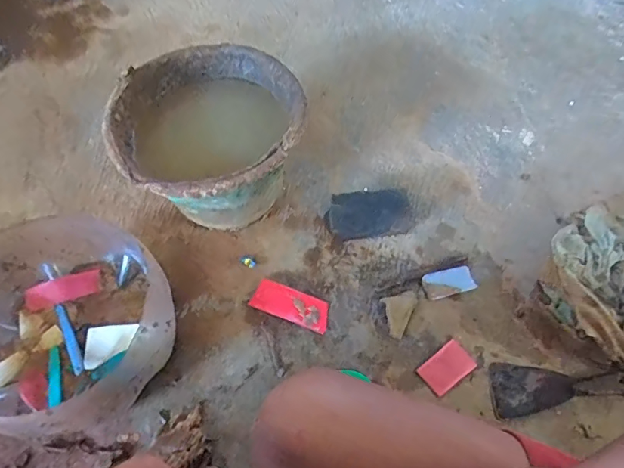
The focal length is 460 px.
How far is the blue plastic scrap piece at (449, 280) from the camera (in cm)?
67.3
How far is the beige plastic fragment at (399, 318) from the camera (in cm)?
64.1
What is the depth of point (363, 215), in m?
0.687
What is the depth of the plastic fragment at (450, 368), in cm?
61.1
